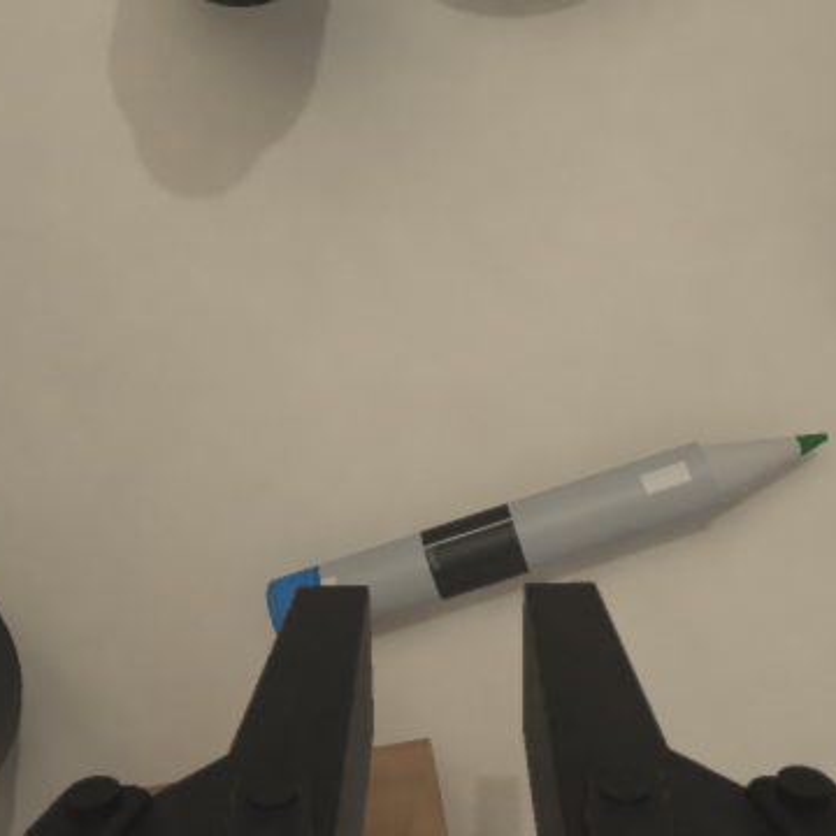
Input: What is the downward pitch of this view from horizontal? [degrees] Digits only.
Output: 86
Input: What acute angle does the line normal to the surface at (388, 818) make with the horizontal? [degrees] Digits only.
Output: 0
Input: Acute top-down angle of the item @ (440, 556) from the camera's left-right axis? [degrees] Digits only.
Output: 18
